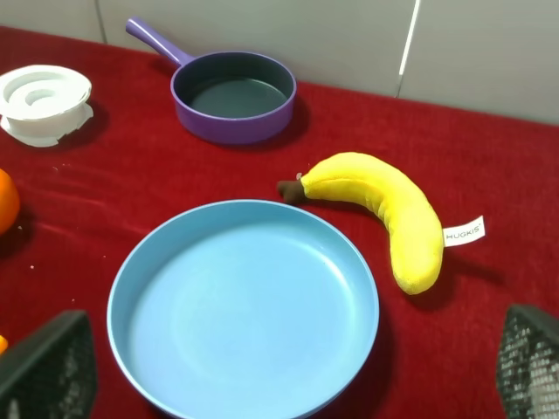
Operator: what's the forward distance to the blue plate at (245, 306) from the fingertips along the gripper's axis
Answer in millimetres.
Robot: 280 millimetres.
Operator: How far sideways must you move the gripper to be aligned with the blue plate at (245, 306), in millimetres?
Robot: Left: 24 millimetres.
